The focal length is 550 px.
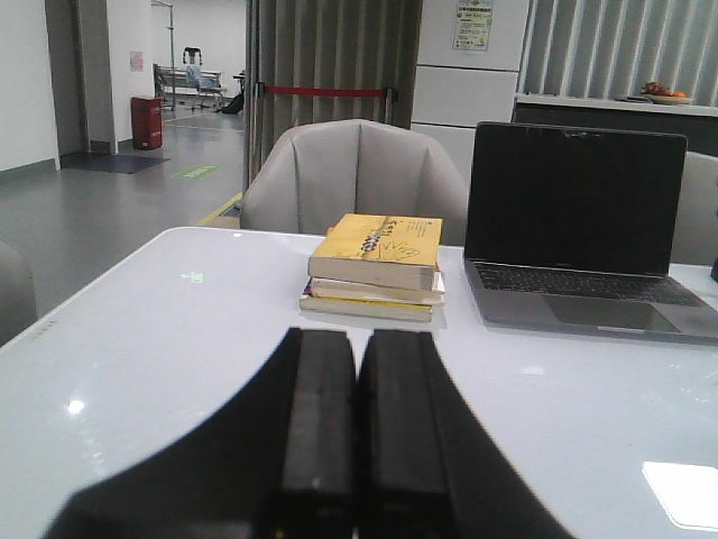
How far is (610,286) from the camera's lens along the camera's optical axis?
75.6 centimetres

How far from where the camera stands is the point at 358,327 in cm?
61.1

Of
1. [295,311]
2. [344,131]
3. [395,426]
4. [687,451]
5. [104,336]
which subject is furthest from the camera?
[344,131]

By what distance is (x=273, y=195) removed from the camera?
110.2 centimetres

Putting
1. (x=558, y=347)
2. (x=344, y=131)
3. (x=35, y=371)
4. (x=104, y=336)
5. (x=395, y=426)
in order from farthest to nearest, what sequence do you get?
(x=344, y=131) > (x=558, y=347) > (x=104, y=336) > (x=35, y=371) > (x=395, y=426)

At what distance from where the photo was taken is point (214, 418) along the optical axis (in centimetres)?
8.1

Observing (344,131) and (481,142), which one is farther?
(344,131)

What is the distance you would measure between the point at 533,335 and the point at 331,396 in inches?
22.42

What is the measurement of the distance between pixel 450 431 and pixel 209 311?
1.880 ft

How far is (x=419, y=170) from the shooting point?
1.16 meters

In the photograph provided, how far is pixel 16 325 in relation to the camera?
27.76 inches

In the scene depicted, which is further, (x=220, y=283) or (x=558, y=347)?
(x=220, y=283)

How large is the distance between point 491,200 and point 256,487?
78.1 cm

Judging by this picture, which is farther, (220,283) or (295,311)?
(220,283)

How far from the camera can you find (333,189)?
1176 mm

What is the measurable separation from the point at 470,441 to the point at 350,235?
643 mm

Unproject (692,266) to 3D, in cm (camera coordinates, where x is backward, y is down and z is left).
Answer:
(-89.9, 3.6, -53.9)

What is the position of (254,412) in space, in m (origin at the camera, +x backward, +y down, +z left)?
(-0.083, 0.025, 0.016)

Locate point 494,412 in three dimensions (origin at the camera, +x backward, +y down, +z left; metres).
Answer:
(-0.470, 0.143, -0.114)

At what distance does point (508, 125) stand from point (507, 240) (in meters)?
0.17

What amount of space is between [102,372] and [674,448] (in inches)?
19.00

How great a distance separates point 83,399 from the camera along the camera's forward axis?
45.1 centimetres

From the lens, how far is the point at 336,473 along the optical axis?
0.07 metres
